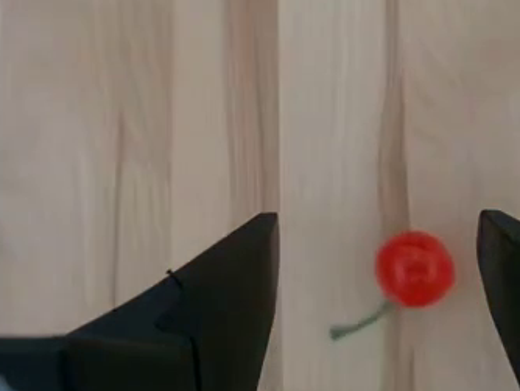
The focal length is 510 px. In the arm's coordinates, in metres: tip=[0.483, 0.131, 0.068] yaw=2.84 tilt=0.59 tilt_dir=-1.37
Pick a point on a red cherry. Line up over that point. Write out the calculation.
Red cherry: at (416, 270)
Going straight down, the gripper lands at: (413, 230)
Error right in the picture: about 0.000 m
Error up in the picture: about -0.011 m
Picture right, in the arm's axes = (cos(yaw), sin(yaw)) = (cos(2.84), sin(2.84)) = (-0.955, 0.297)
Picture up, in the arm's axes = (-sin(yaw), cos(yaw)) = (-0.297, -0.955)
Move = error right * picture right + error up * picture up = 0.000 * (-0.955, 0.297) + (-0.011) * (-0.297, -0.955) = (0.003, 0.011) m
New position = tip + move = (0.483, 0.131) + (0.003, 0.011) = (0.486, 0.142) m
Distance to move = sqrt(0.003^2 + 0.011^2) = 0.011 m
Lined up before the move (within 0.02 m)? 0.011 < 0.02, so yes
